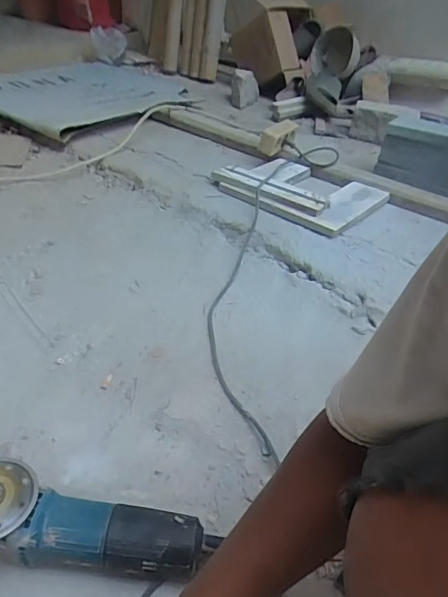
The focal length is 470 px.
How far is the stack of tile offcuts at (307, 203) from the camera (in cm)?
109.0
